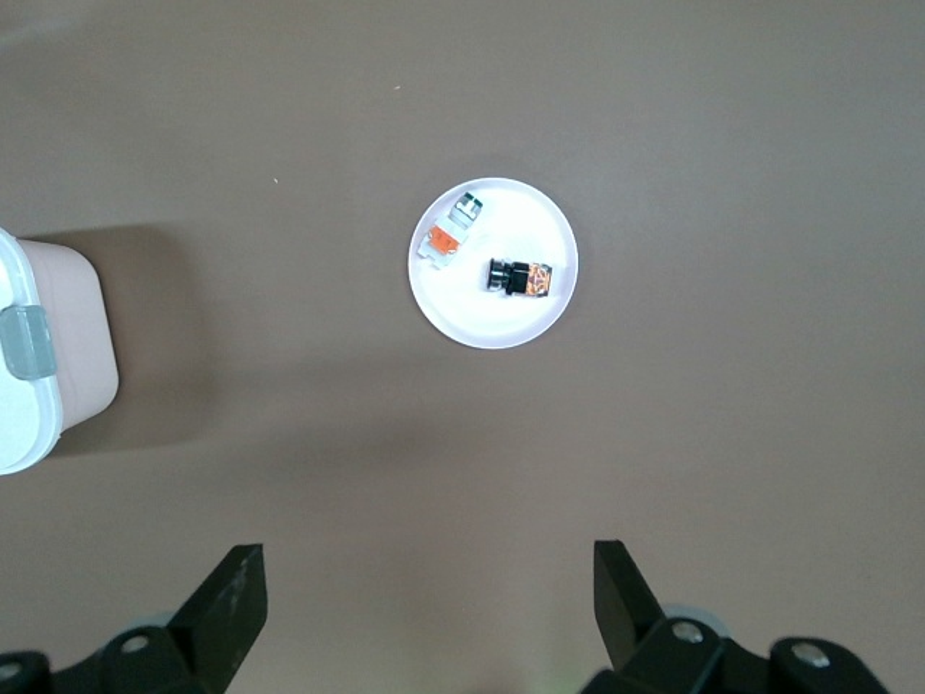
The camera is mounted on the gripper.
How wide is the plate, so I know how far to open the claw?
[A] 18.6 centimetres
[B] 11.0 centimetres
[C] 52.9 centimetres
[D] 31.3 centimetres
A
